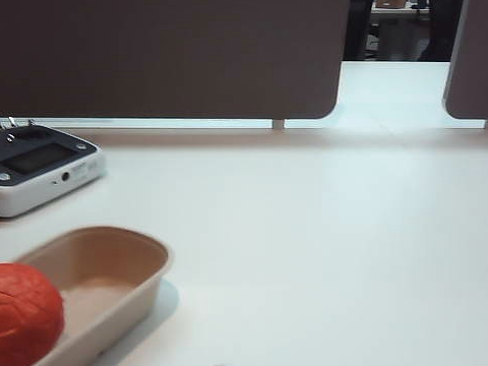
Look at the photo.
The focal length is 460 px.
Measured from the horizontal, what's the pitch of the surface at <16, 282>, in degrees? 28
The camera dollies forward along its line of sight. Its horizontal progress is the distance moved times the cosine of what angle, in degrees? 24
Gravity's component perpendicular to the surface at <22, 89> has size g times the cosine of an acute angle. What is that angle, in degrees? 84
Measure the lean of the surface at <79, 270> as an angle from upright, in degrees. 20
